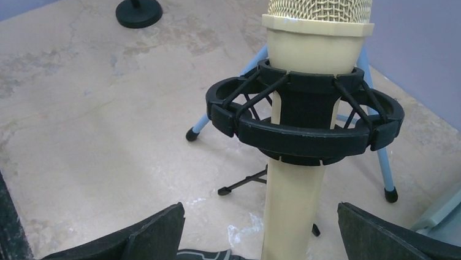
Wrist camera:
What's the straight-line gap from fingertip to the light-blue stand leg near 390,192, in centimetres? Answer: 35.2 centimetres
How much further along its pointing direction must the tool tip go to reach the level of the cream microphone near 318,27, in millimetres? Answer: 21 millimetres
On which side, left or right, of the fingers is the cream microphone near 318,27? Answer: Right
